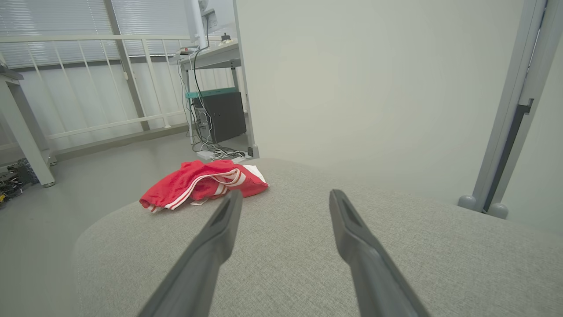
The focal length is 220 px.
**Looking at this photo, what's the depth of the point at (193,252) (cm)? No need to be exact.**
Roughly 7 cm from the viewpoint.

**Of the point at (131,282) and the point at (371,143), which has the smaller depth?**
The point at (131,282).

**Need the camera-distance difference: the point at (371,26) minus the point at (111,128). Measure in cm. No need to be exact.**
My estimate is -177 cm.

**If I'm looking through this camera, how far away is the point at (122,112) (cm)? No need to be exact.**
243 cm from the camera.

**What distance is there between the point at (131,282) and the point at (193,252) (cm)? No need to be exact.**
Looks like 27 cm.

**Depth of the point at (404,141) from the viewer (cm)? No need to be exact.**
That's 67 cm.

